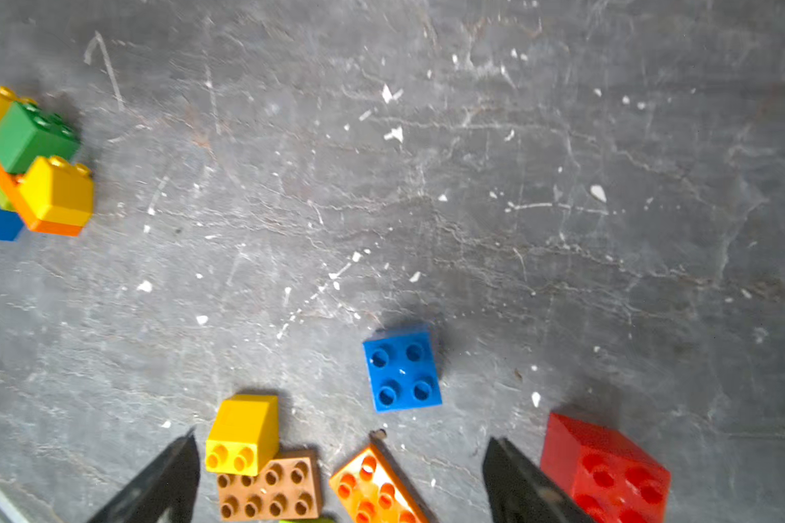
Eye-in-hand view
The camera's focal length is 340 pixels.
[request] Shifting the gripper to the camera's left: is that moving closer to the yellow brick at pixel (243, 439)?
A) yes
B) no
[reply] A
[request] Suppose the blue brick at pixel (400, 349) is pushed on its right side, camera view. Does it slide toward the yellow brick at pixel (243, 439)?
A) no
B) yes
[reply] B
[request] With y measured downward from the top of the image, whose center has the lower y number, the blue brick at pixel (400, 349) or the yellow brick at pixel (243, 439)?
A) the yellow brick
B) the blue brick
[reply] B
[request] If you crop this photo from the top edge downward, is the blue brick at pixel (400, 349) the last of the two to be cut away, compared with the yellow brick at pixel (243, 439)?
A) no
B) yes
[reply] A
